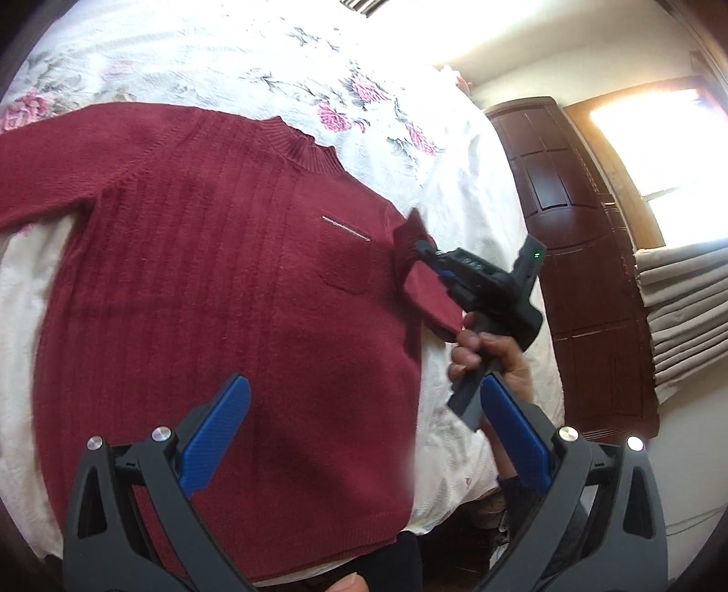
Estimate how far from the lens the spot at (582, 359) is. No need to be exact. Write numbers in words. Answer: Thirty-one inches
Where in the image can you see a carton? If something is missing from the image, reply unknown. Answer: unknown
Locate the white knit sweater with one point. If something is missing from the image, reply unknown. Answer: unknown
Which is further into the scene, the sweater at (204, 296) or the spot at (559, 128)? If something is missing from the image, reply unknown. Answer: The spot at (559, 128)
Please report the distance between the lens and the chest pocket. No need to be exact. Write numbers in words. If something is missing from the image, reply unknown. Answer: Fourteen inches
